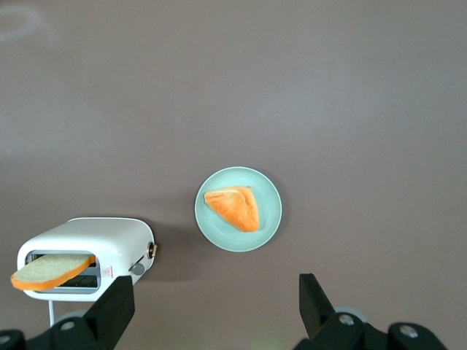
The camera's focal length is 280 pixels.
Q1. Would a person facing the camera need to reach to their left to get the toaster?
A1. No

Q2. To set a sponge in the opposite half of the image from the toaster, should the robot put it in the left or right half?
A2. Right

